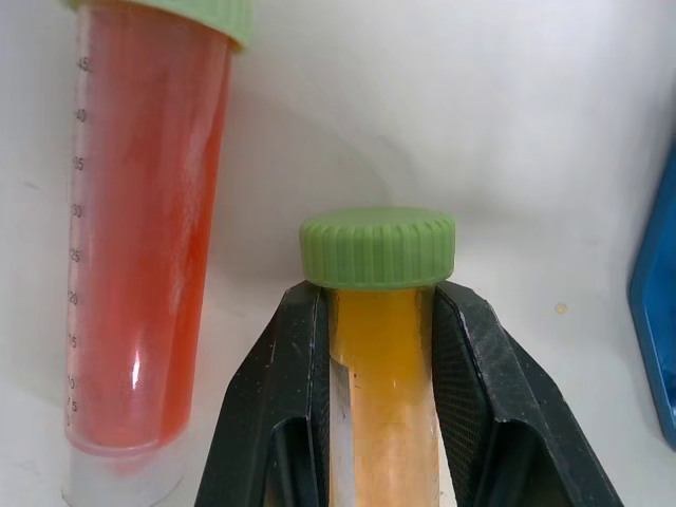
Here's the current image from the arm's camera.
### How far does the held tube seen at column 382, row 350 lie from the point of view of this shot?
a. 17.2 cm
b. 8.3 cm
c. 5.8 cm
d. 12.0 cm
b

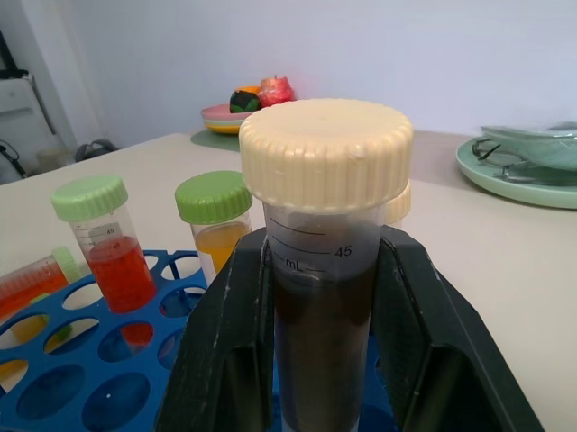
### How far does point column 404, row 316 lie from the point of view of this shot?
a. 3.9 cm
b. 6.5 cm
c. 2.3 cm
b

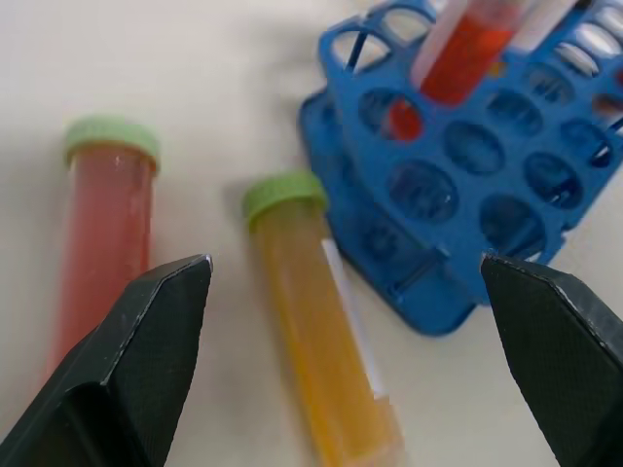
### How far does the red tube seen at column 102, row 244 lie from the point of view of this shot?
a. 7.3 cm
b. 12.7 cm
b

